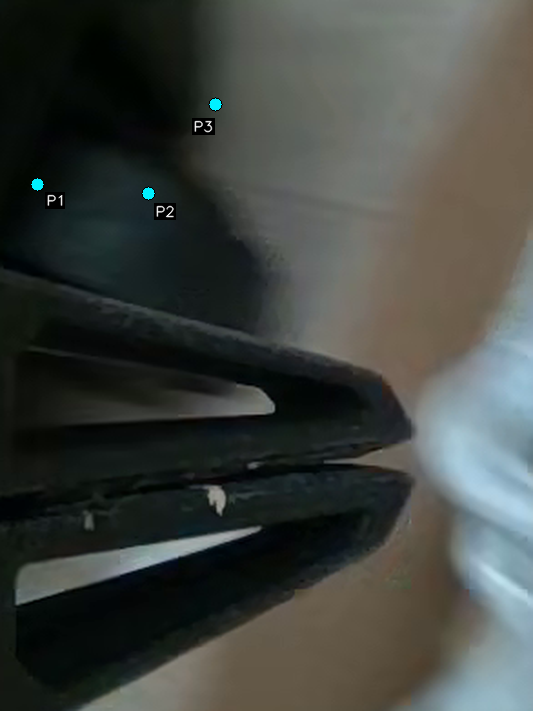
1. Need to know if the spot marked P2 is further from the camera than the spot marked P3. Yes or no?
No.
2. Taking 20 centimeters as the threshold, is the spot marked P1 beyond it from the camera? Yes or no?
Yes.
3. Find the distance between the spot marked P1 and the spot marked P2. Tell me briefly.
4.0 centimeters or so.
